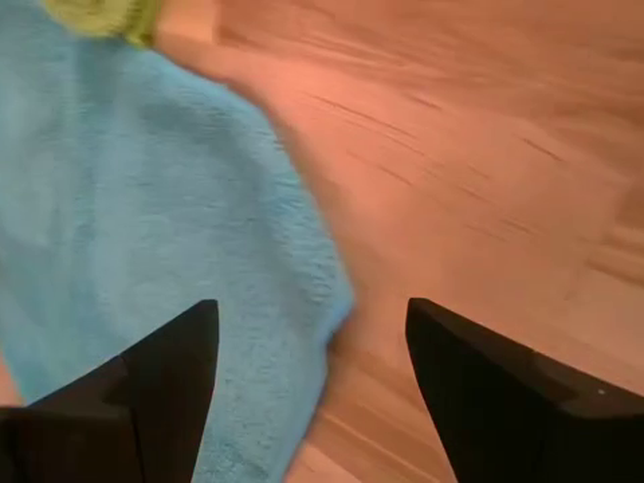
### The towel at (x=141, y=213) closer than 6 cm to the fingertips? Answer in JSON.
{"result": false}

